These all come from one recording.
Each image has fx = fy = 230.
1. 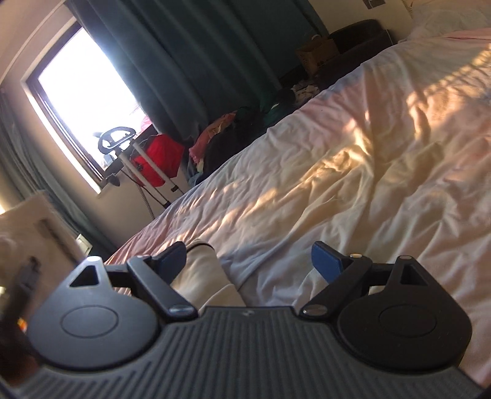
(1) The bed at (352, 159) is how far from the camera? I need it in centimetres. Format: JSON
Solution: {"value_cm": 37}
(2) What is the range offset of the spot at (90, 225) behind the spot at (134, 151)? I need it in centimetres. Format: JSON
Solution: {"value_cm": 38}
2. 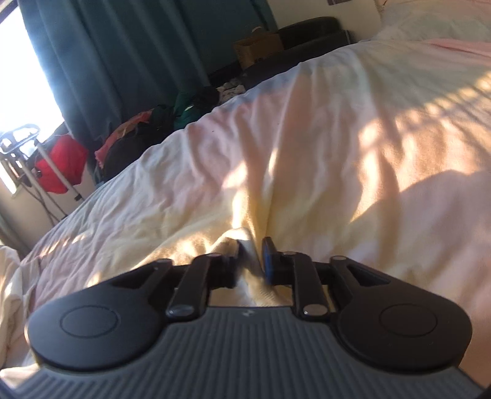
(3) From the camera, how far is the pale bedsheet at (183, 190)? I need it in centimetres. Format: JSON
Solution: {"value_cm": 29}
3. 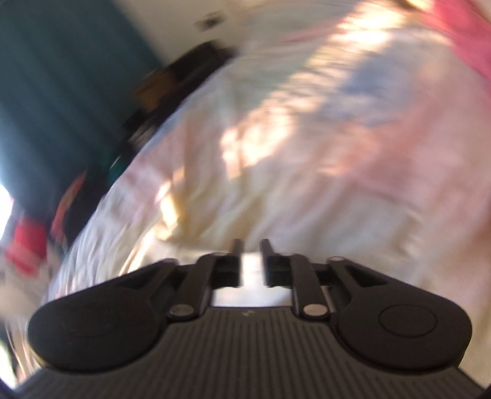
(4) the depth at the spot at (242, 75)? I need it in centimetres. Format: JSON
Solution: {"value_cm": 58}
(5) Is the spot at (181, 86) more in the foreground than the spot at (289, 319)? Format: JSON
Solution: {"value": false}
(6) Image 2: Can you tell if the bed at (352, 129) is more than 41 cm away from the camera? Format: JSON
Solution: {"value": false}
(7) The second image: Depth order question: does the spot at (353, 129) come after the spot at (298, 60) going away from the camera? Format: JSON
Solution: {"value": false}
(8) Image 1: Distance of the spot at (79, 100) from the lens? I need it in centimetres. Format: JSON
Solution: {"value_cm": 144}
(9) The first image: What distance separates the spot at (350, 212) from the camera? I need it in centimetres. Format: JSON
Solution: {"value_cm": 28}
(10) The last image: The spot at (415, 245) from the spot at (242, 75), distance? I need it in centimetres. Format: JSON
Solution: {"value_cm": 59}
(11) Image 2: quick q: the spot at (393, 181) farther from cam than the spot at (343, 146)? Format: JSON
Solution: {"value": false}
